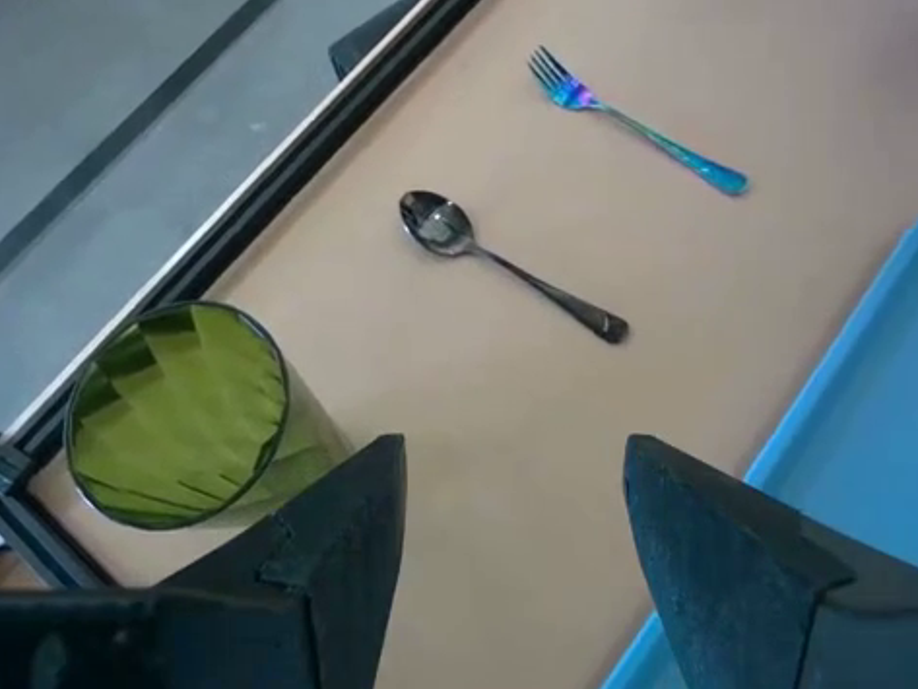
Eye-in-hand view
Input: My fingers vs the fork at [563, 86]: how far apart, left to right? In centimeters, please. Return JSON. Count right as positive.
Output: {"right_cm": 6.5}
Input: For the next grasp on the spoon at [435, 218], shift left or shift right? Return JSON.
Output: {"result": "left"}
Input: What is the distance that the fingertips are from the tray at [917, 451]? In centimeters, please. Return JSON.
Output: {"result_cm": 34.6}
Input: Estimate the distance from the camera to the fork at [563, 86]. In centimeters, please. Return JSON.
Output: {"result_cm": 46.3}
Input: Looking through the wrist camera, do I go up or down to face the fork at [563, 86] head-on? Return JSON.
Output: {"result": "up"}
